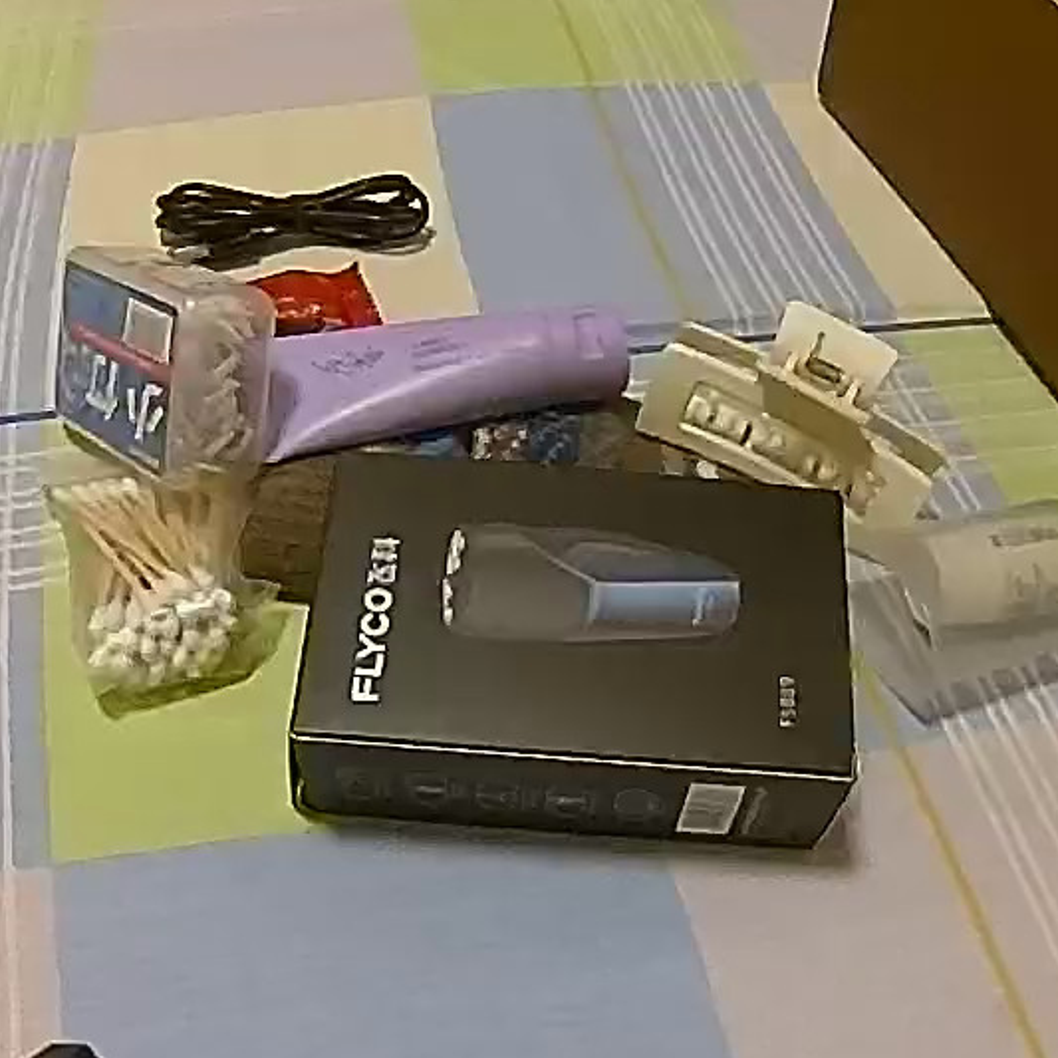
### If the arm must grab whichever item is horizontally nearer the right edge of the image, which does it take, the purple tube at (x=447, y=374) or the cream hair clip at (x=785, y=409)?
The cream hair clip

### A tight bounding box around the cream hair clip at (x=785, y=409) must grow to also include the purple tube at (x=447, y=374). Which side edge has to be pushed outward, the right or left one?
Left

